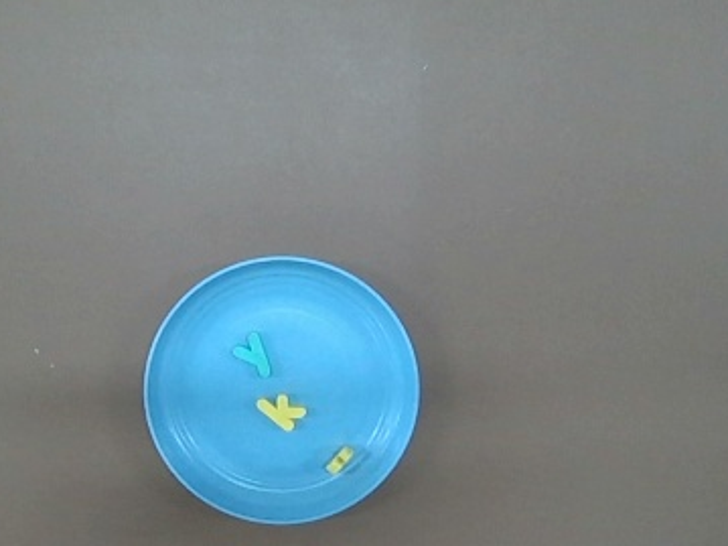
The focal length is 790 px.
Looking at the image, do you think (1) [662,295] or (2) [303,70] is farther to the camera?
(1) [662,295]

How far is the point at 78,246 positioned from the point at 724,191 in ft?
1.547

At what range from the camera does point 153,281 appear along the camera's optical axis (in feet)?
1.841

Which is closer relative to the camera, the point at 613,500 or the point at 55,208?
the point at 55,208

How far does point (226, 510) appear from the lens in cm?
55.5

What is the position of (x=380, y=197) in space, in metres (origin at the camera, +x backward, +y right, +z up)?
(-0.579, 0.010, 0.052)

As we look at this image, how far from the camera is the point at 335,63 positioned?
0.568 metres

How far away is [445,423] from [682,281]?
20.4 cm

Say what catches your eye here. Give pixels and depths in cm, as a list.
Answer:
- blue plate (220,445): 56.9 cm

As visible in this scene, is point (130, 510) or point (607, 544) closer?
point (130, 510)

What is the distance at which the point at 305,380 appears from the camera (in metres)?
0.577

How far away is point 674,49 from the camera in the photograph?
599mm

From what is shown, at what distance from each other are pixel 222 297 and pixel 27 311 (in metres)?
0.144

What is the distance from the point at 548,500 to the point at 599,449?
0.180 ft

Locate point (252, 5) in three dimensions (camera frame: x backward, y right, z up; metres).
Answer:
(-0.557, -0.078, 0.183)

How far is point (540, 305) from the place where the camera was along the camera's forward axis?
0.601 metres

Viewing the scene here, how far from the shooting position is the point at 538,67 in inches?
23.11

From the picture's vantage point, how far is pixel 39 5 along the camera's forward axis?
0.537 m
